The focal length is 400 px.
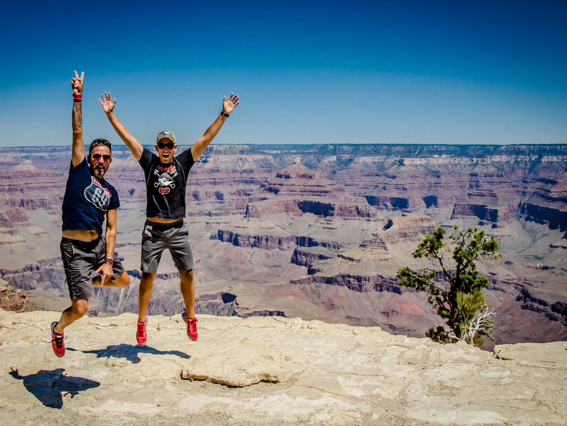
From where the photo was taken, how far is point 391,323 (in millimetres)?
67123

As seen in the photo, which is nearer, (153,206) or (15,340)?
(153,206)

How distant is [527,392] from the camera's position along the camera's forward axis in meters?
6.33

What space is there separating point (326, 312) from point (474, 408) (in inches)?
2386

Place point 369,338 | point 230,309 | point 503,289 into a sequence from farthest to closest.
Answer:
point 503,289 > point 230,309 > point 369,338

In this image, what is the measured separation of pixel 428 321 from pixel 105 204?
69463 millimetres

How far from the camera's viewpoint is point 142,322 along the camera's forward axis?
735 cm

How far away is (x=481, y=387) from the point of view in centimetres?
658

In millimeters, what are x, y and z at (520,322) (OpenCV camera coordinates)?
(38803, 17917, 65532)

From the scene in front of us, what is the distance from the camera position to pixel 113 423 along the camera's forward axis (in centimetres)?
515

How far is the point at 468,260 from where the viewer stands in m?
16.7

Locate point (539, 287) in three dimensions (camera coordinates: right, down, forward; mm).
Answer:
(50694, 14678, 79233)

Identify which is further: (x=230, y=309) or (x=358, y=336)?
(x=230, y=309)

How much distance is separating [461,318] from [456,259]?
2.78 metres

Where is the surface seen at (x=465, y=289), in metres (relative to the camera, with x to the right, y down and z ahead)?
(7.44, 3.13, 16.35)

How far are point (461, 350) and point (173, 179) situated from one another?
678cm

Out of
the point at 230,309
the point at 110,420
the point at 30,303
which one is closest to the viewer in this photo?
the point at 110,420

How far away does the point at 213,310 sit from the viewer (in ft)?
229

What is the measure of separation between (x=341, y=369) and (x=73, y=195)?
17.6ft

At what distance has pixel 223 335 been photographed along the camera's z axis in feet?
31.1

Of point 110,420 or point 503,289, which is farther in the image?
point 503,289

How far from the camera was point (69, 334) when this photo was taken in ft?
30.5

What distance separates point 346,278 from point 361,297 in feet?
16.1
